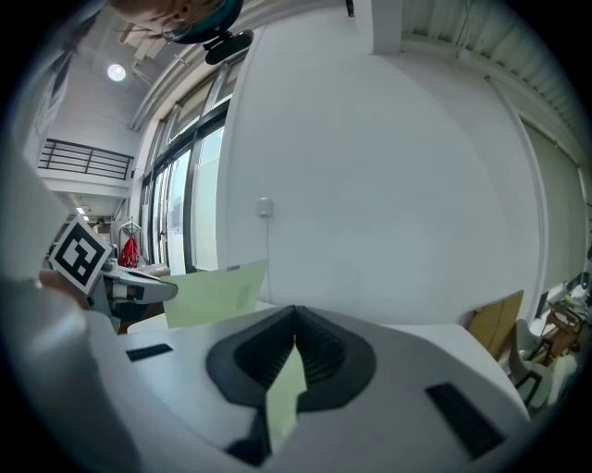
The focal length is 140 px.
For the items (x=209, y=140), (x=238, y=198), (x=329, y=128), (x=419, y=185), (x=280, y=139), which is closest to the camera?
(x=419, y=185)

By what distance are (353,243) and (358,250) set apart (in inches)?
1.45

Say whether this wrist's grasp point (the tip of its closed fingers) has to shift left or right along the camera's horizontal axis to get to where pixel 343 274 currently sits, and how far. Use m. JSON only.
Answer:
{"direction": "right", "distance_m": 0.206}

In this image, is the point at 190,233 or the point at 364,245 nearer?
the point at 364,245

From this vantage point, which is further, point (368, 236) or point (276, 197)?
point (276, 197)

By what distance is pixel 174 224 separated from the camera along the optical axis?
160.3cm

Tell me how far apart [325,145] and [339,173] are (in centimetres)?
16.8

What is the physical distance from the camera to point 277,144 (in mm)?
685

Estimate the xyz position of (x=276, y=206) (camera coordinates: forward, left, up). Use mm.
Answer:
(691, 110, 158)

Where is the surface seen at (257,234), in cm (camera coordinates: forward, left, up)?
(73.0, 21.5, 1.8)

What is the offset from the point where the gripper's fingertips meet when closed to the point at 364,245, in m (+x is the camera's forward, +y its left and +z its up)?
(0.442, -0.287, 0.021)

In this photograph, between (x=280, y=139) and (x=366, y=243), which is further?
(x=280, y=139)

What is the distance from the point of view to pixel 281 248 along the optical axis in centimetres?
68.2

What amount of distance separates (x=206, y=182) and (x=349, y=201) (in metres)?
1.564

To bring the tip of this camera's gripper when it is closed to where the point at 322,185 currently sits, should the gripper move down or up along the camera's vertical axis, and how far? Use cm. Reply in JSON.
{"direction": "up", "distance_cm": 29.2}

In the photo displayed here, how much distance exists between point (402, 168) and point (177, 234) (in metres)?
2.393

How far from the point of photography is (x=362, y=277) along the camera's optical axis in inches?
21.67

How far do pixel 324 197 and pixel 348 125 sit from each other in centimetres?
39.8

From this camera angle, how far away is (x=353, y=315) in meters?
0.555

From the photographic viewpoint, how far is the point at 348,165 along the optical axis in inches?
22.24

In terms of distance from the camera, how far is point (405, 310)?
18.78 inches

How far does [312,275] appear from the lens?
2.061 feet

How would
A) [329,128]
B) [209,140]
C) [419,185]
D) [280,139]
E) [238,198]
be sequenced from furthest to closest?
1. [209,140]
2. [238,198]
3. [280,139]
4. [329,128]
5. [419,185]

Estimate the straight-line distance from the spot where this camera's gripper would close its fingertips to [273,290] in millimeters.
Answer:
649

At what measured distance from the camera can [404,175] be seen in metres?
0.483

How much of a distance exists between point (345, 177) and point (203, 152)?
6.215 feet

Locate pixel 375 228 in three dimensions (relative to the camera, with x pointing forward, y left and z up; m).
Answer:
(0.534, -0.320, 0.037)
